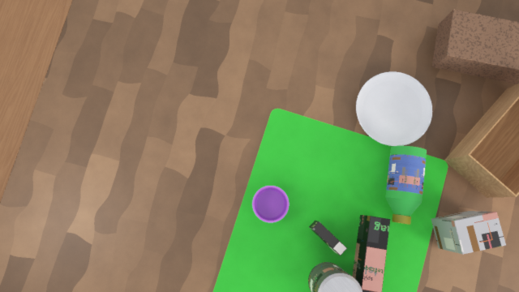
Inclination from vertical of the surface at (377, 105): 90 deg
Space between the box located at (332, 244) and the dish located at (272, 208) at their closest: 4.7 centimetres
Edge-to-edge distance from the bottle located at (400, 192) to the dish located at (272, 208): 16.7 centimetres
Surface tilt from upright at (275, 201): 90 deg
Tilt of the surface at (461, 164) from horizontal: 90 deg
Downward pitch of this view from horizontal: 82 deg
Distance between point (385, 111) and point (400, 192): 15.8 centimetres
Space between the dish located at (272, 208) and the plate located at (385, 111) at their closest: 18.3 centimetres
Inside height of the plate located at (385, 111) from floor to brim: 1.0 centimetres
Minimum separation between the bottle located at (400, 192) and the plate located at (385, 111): 0.5 centimetres
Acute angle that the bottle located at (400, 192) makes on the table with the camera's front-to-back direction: 8 deg
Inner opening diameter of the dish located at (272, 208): 5.7 centimetres
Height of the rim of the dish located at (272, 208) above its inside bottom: 2.0 centimetres
